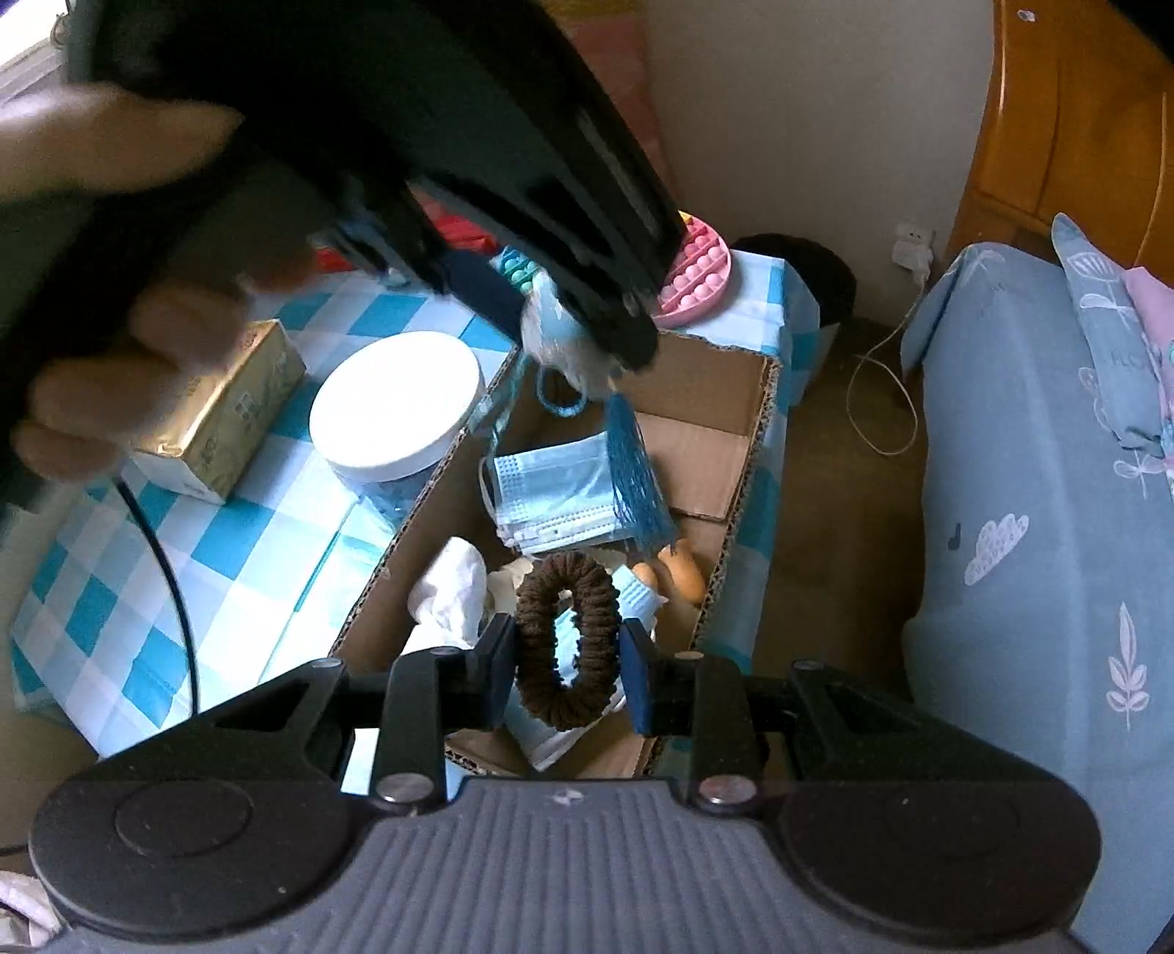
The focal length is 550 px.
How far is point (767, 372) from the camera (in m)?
0.259
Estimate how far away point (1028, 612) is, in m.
0.388
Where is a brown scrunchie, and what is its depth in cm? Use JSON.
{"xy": [564, 707], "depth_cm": 13.4}
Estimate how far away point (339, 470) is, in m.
0.255
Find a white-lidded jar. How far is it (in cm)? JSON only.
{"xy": [389, 412], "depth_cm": 26.1}
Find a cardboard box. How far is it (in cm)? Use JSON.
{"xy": [197, 455], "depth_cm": 29.5}
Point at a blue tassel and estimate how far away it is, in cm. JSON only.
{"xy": [642, 511], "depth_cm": 25.7}
